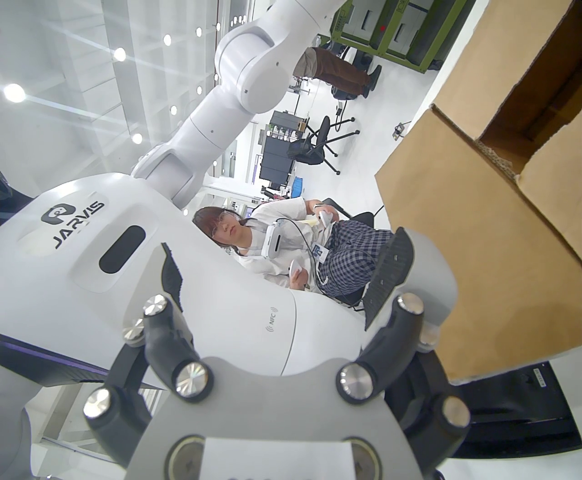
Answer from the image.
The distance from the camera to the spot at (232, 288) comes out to 0.34 metres.
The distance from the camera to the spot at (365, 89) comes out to 2.18 metres.
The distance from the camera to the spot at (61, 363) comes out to 0.21 metres.
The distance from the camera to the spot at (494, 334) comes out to 0.14 metres.
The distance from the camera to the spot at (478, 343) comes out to 0.15 metres.
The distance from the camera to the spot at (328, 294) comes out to 1.04 metres.
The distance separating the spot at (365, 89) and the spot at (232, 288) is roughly 2.63 metres.
